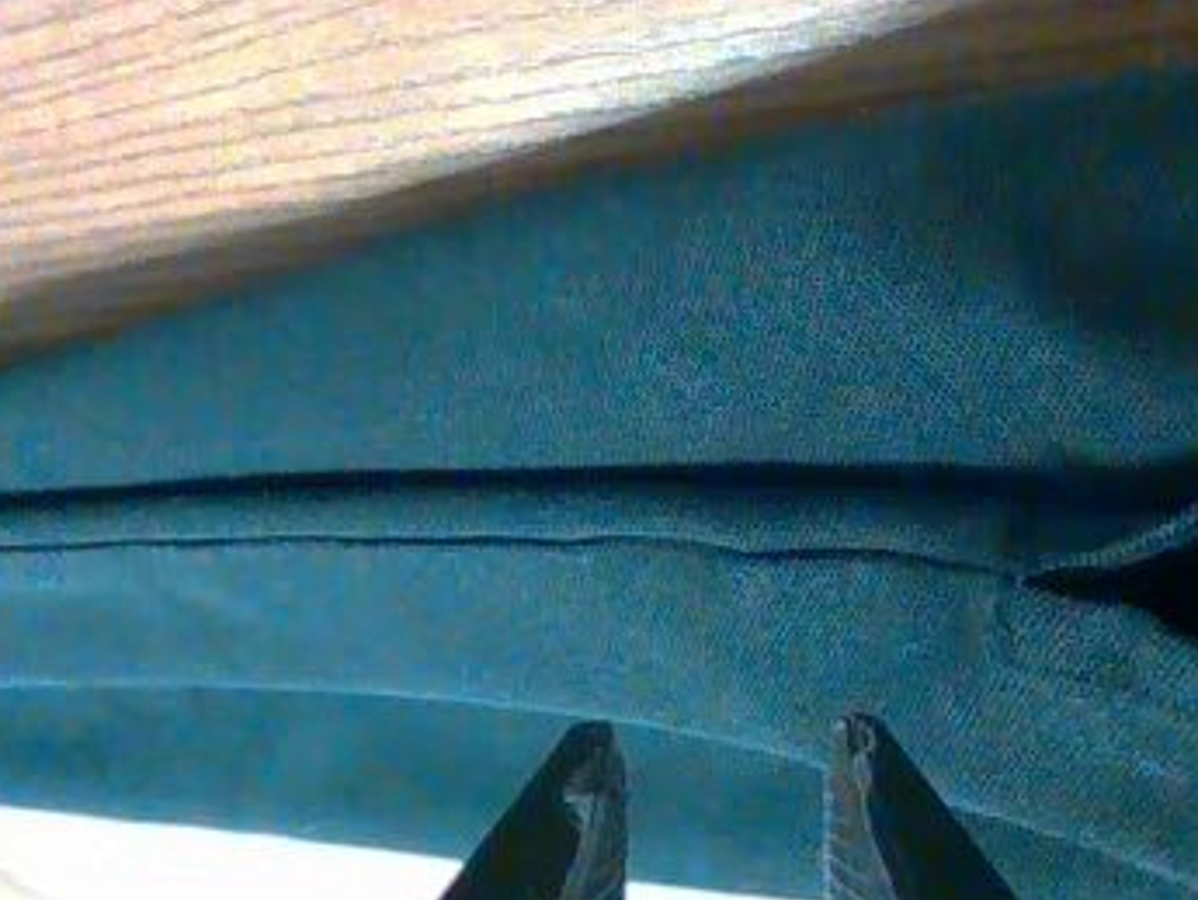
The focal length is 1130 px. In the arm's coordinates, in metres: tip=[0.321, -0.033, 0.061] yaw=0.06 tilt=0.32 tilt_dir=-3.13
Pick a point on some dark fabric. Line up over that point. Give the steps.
Dark fabric: at (967, 418)
Spot straight below the gripper: (884, 460)
Offset right in the image ~ 0.011 m
Offset up in the image ~ 0.008 m
Image right, in the arm's axes = (cos(yaw), sin(yaw)) = (cos(0.06), sin(0.06)) = (0.998, 0.060)
Image up, in the arm's axes = (-sin(yaw), cos(yaw)) = (-0.060, 0.998)
Move = offset right * image right + offset up * image up = 0.011 * (0.998, 0.060) + 0.008 * (-0.060, 0.998) = (0.010, 0.009) m
Target = tip + move = (0.321, -0.033) + (0.010, 0.009) = (0.331, -0.024) m
Length of the move = sqrt(0.010**2 + 0.009**2) = 0.013 m
Already lined up (within 0.02 m)? 0.013 < 0.02, so yes
